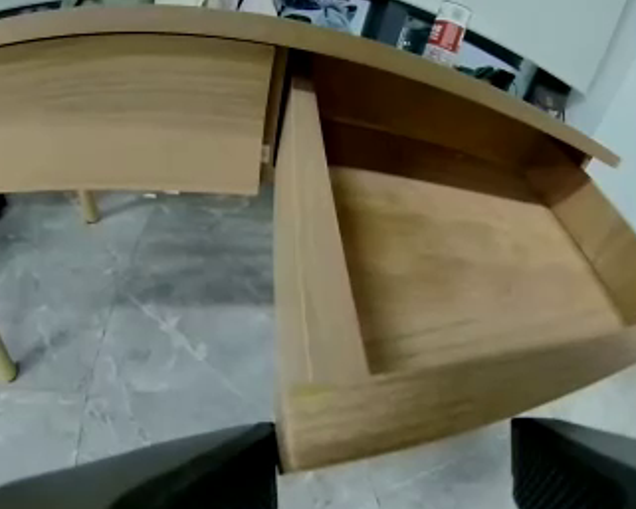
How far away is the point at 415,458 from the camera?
14.38 inches

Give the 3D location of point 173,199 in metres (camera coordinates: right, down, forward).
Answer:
(-0.406, -0.155, 0.823)

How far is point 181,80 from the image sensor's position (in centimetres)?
18.7

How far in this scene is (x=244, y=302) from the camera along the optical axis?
569mm

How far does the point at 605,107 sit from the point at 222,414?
160.5 centimetres

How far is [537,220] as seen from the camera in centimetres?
27.0

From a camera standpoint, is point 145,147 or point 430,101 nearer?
point 145,147

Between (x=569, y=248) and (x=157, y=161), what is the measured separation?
0.403m

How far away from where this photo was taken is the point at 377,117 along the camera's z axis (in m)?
0.299

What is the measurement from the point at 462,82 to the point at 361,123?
0.462 ft

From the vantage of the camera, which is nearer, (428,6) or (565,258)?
(565,258)

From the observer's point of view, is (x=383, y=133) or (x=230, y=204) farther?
(x=230, y=204)

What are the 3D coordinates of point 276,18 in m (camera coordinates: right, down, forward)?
(-0.029, -0.132, 0.148)

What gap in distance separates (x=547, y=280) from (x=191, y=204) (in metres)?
0.821

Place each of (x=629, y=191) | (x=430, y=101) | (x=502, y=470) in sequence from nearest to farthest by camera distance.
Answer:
(x=430, y=101)
(x=502, y=470)
(x=629, y=191)

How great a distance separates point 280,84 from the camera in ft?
0.689

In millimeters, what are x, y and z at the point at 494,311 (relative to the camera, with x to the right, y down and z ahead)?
(124, 41, 184)

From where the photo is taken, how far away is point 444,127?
0.305m

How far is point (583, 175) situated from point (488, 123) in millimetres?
131

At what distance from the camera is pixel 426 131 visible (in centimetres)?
30.9

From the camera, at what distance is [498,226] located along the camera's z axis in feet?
0.807

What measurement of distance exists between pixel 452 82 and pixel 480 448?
50.8 cm

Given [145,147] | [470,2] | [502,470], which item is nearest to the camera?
[145,147]
